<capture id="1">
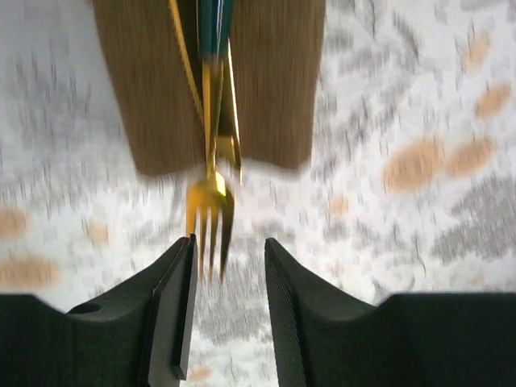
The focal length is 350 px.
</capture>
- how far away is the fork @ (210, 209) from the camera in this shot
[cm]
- The distance from the camera to the fork @ (210, 209) comes out to 17.1 cm.
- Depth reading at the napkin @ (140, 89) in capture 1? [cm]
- From the look of it, the napkin @ (140, 89) in capture 1 is 12.7 cm from the camera.
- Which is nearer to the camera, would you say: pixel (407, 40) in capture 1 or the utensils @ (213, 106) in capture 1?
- For pixel (407, 40) in capture 1 versus the utensils @ (213, 106) in capture 1, closer to the camera is the utensils @ (213, 106) in capture 1.
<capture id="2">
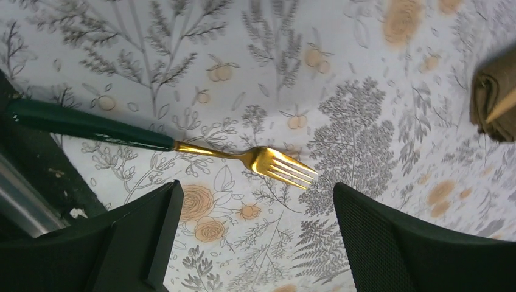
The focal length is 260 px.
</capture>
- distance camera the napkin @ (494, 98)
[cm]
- From where the picture was taken, the napkin @ (494, 98) is about 22.2 cm away.
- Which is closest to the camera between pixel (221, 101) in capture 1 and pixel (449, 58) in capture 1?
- Comparing how far pixel (221, 101) in capture 1 and pixel (449, 58) in capture 1 are from the camera, the nearer is pixel (221, 101) in capture 1.
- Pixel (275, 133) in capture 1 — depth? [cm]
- Pixel (275, 133) in capture 1 appears at a camera distance of 14.4 cm.
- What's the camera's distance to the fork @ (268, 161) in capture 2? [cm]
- Along the camera's viewing axis, the fork @ (268, 161) in capture 2 is 20.5 cm out.
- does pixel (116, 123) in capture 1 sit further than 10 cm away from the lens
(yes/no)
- Yes.
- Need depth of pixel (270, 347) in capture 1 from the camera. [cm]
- The picture puts pixel (270, 347) in capture 1 at a depth of 31.3 cm.
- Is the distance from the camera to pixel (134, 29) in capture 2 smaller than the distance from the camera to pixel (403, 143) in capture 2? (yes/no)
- Yes.
